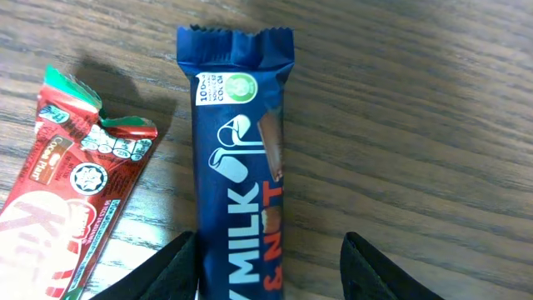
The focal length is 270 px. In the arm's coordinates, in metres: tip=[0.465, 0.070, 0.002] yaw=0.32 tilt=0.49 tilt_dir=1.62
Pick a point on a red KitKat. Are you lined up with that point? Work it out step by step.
Red KitKat: at (67, 207)
Where the gripper would land: (266, 246)
Offset right in the image ≈ -0.060 m
Offset up in the image ≈ 0.016 m
Image right, in the arm's axes = (cos(yaw), sin(yaw)) = (cos(0.32), sin(0.32)) = (0.949, 0.315)
Image up, in the arm's axes = (-sin(yaw), cos(yaw)) = (-0.315, 0.949)
Move = offset right × image right + offset up × image up = -0.060 × (0.949, 0.315) + 0.016 × (-0.315, 0.949) = (-0.062, -0.004) m
New position = tip + move = (0.465, 0.070) + (-0.062, -0.004) = (0.403, 0.066) m
Length of the move = √((-0.062)² + (-0.004)²) = 0.062 m
Lined up (within 0.02 m)? 0.062 ≥ 0.02, so no
